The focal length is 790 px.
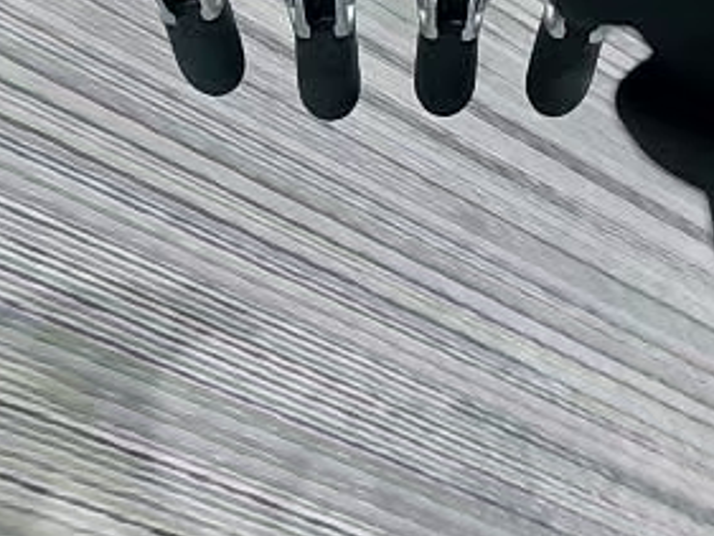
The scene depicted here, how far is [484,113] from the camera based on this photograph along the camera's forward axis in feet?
1.275

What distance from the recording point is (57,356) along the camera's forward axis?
0.265 m

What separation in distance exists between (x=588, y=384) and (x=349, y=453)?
12.7cm

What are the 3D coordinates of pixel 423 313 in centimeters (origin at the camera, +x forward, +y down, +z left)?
(33.6, 2.0, -2.8)

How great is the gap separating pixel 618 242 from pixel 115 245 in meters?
0.249

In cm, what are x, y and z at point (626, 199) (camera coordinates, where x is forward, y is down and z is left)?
(41.5, -3.6, -14.2)

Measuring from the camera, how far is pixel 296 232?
0.320 meters

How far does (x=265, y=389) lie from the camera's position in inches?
11.57

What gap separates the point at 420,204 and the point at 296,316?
3.29 inches

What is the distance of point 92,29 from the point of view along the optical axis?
310 millimetres

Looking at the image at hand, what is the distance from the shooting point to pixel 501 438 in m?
0.334

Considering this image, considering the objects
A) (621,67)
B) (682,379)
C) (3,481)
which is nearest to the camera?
(3,481)

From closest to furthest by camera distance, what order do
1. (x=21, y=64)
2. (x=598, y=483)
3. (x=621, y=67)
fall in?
(x=21, y=64)
(x=598, y=483)
(x=621, y=67)

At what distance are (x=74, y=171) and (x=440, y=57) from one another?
16.7cm

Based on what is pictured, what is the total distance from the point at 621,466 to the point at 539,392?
2.07 inches

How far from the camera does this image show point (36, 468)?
25.2 cm

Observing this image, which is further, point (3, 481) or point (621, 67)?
point (621, 67)

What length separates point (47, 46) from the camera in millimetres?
299

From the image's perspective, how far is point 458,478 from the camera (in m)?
0.319

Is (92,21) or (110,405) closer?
(110,405)

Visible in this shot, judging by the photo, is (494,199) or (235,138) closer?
(235,138)

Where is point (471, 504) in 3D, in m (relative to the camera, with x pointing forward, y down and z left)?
(0.318, 0.095, -0.046)

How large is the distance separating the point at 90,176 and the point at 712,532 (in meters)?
0.317
